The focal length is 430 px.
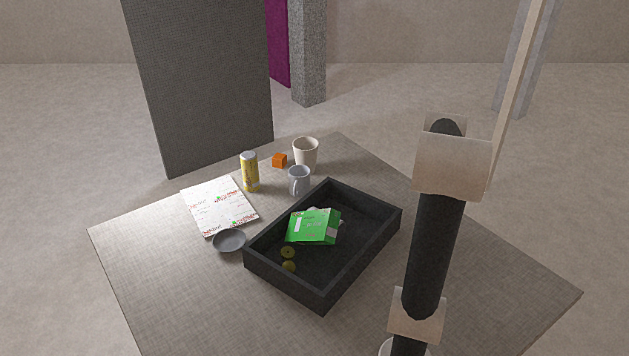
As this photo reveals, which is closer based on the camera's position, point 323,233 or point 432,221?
point 432,221

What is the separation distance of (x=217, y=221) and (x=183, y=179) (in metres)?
1.326

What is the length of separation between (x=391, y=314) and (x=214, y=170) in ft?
6.443

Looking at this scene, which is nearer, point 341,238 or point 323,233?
point 323,233

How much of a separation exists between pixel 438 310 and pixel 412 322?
0.049 metres

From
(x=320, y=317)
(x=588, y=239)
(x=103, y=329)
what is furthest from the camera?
(x=588, y=239)

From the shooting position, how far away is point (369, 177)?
144.8cm

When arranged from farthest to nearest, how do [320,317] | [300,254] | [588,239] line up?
[588,239] > [300,254] > [320,317]

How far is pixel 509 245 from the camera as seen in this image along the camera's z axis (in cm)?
119.2

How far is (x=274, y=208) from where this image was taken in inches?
52.10

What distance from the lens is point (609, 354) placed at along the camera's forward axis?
63.21 inches

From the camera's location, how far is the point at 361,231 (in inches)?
48.65

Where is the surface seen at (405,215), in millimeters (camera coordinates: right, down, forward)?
(276, 114, 1293)

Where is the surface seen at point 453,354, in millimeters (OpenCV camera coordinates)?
(304, 386, 929)

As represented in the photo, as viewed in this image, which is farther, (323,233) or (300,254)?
(300,254)

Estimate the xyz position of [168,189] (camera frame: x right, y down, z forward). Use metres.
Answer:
(-0.833, 0.065, 2.419)

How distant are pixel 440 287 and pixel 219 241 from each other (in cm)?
68.6

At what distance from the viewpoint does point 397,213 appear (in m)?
1.189

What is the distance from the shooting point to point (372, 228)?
1245 mm

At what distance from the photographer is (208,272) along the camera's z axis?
1118 millimetres

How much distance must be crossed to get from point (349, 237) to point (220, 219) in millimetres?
387

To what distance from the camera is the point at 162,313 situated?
1.018 m

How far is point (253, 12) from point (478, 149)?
2.004 m
